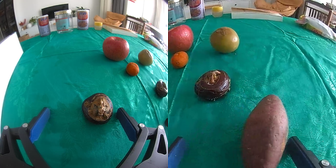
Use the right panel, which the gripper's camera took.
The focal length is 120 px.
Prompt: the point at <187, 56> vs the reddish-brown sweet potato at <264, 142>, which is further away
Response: the point at <187, 56>

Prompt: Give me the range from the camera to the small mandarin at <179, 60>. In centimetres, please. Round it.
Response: 17 cm

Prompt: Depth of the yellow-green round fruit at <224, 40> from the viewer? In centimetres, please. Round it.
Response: 19 cm

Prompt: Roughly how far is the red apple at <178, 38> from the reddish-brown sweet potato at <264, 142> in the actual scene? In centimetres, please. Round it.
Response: 22 cm

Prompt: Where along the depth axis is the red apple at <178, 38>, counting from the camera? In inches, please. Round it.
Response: 7 in

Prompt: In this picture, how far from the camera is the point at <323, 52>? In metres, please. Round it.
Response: 0.28 m

